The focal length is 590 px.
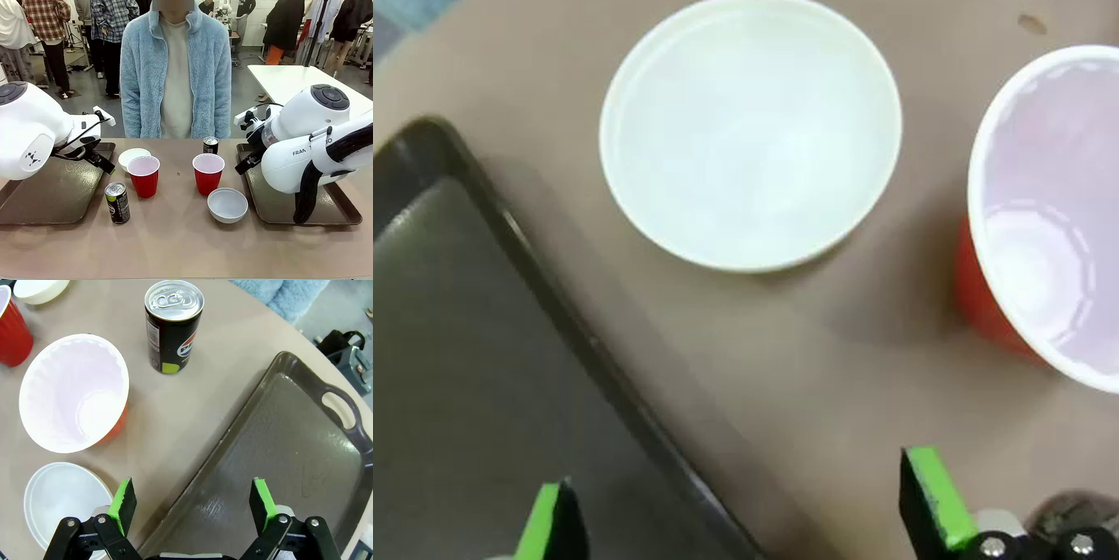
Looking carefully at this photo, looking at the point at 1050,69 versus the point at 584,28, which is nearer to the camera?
the point at 1050,69

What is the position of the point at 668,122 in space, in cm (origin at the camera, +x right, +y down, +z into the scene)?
(-3.2, -6.6, 24.4)

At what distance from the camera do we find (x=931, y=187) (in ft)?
0.862

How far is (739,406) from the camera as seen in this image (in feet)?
0.804

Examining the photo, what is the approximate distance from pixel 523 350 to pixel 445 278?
0.164ft

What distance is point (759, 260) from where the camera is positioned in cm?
22.8

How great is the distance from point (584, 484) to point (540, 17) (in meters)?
0.227

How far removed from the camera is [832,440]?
0.800 feet

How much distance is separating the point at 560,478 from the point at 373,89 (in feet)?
0.742

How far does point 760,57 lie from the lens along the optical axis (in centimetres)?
24.6

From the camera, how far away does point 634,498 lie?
22.1 centimetres

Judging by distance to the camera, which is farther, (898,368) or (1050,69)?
(898,368)

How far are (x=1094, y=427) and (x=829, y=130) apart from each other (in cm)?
18.7

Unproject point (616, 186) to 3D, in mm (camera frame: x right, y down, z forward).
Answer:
(-50, -36, 223)

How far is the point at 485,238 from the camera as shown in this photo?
0.789 feet

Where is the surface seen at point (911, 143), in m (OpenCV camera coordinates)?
(0.078, -0.063, 0.267)

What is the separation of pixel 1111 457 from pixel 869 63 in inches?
8.53

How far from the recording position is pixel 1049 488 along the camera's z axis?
240 mm

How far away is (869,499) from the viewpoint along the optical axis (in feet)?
0.787

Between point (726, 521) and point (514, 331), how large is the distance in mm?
115
